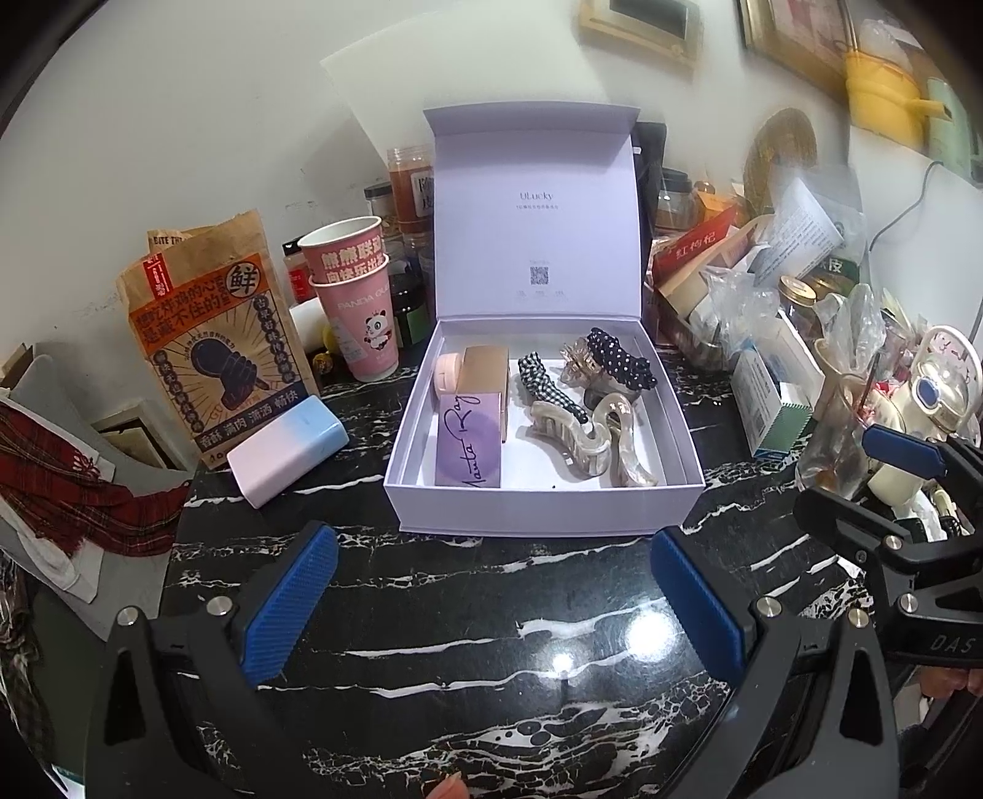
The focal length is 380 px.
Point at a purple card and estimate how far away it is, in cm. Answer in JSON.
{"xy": [469, 425], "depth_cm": 29.8}
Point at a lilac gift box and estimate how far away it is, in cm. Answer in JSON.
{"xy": [537, 206], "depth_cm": 35.6}
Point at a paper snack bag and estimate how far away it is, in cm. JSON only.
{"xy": [209, 320], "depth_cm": 26.5}
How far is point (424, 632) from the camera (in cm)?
22.3
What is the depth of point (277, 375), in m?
0.335
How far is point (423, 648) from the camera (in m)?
0.215
